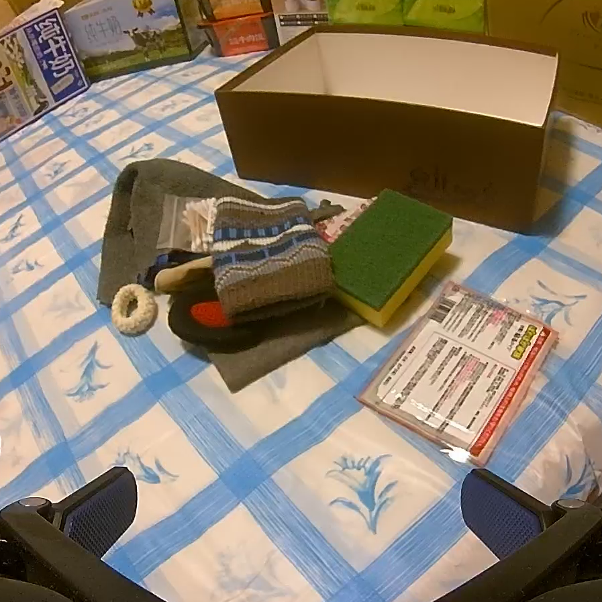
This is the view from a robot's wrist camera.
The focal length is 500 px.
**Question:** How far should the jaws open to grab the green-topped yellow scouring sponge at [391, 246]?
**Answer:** It's about 3.0 inches across.

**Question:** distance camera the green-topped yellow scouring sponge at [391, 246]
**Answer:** Close to 15.6 inches.

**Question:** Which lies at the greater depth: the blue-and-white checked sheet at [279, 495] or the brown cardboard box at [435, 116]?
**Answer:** The farther one is the brown cardboard box.

